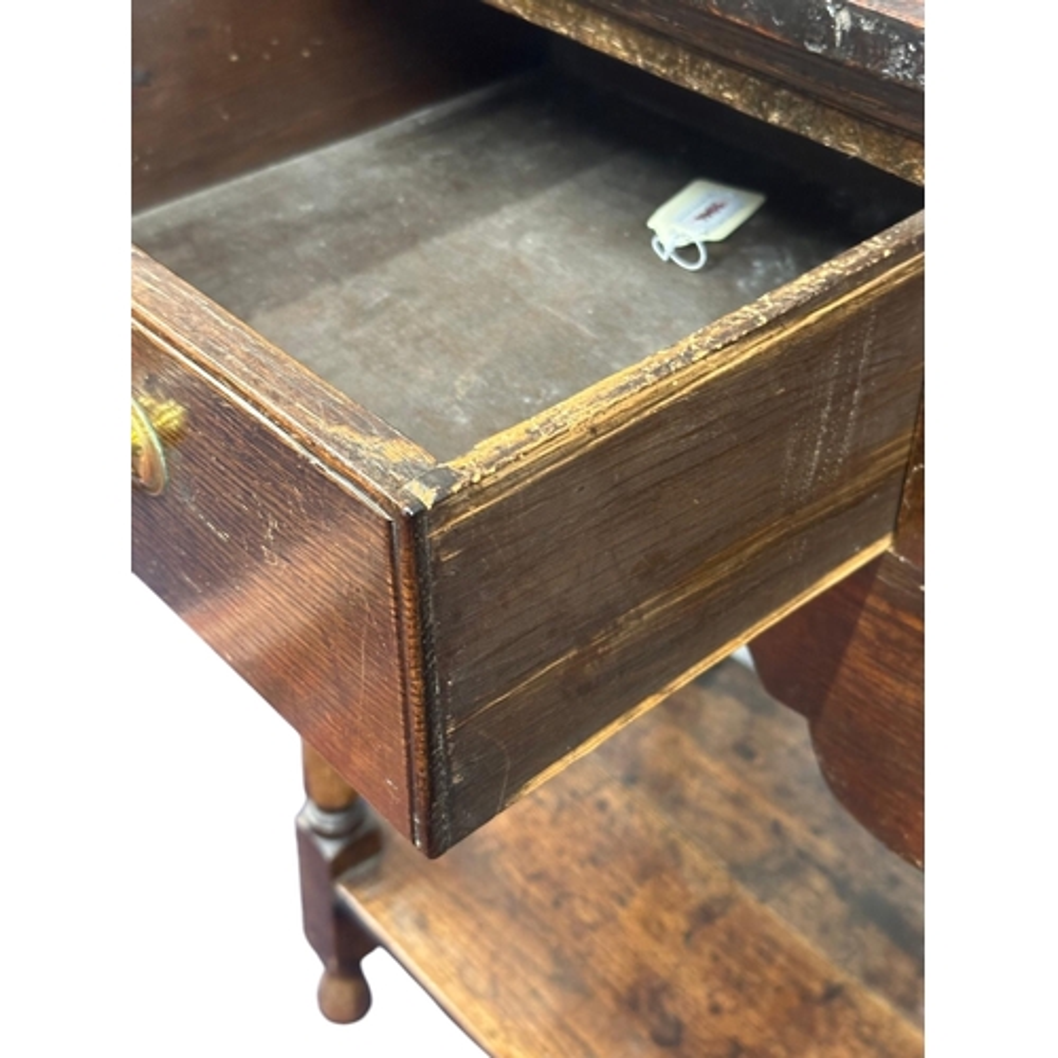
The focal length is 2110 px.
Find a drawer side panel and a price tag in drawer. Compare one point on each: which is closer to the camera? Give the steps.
Drawer side panel: at (667, 536), depth ~ 71.7 cm
Price tag in drawer: at (699, 219), depth ~ 90.3 cm
Comparison: 71.7 < 90.3
Closer to the camera: drawer side panel
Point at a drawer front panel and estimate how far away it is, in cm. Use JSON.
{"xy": [276, 572], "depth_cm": 70.1}
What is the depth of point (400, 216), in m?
0.931
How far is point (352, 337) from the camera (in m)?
0.844
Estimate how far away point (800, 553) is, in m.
0.800
